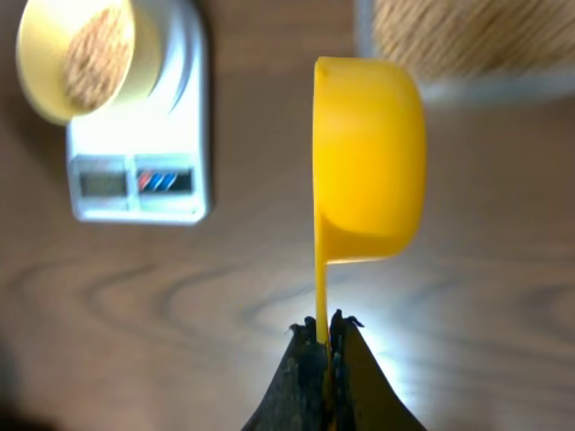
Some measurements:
As the crow flies, the surface at column 394, row 30 to the surface at column 58, row 232 is 41 centimetres.
Between the surface at column 564, row 79 and the surface at column 206, row 357, the one that lies farther from the camera is the surface at column 206, row 357.
Measured point to point, the surface at column 206, row 357 and the surface at column 265, row 243 are 13 centimetres apart.
The surface at column 528, row 155 lies at roughly 27 centimetres from the camera.
